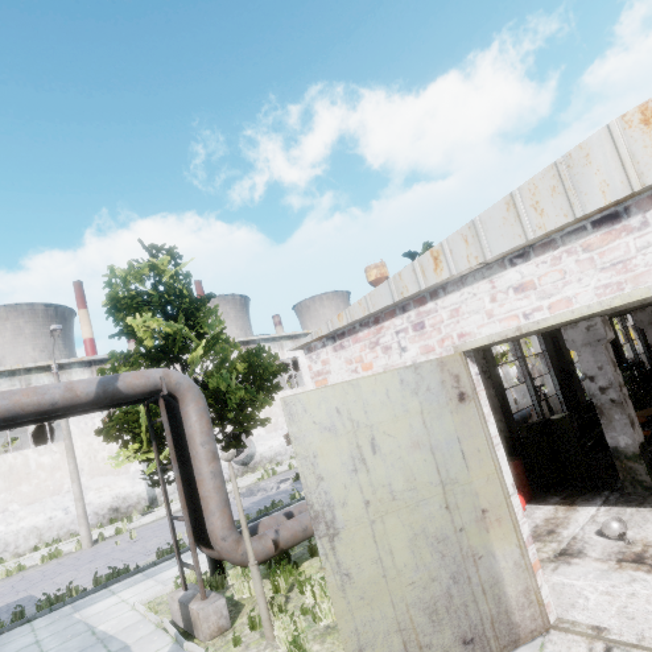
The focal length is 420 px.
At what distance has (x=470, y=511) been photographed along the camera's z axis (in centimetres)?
560

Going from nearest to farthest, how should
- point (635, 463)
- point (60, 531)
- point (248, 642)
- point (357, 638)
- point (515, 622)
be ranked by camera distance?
point (357, 638) → point (515, 622) → point (248, 642) → point (635, 463) → point (60, 531)

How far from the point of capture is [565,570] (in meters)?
6.95

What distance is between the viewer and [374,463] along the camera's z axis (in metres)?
5.32

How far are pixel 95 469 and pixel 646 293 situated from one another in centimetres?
2698

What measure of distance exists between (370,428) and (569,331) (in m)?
7.16

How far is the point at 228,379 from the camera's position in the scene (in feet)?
35.5

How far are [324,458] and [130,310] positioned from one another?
28.7 ft

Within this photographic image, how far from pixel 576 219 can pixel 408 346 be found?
291 cm

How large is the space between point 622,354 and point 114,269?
21.4 m

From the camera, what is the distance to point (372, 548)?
5.03 meters

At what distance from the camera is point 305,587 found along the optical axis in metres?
8.42

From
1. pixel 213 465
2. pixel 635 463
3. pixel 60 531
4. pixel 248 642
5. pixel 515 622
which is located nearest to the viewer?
pixel 515 622

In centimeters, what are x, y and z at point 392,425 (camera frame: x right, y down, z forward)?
(87, 133, 554)

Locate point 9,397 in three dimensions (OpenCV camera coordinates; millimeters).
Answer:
(-5387, 1241, 6850)

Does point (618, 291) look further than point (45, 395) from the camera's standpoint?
No

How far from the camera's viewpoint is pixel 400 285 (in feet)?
21.9

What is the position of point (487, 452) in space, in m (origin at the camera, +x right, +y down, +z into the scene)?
(2.25, 1.78, 5.93)

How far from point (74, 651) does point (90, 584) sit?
17.5 feet

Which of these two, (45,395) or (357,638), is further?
(45,395)

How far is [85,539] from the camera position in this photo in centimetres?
1861

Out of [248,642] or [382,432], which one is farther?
[248,642]

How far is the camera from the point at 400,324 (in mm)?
7031
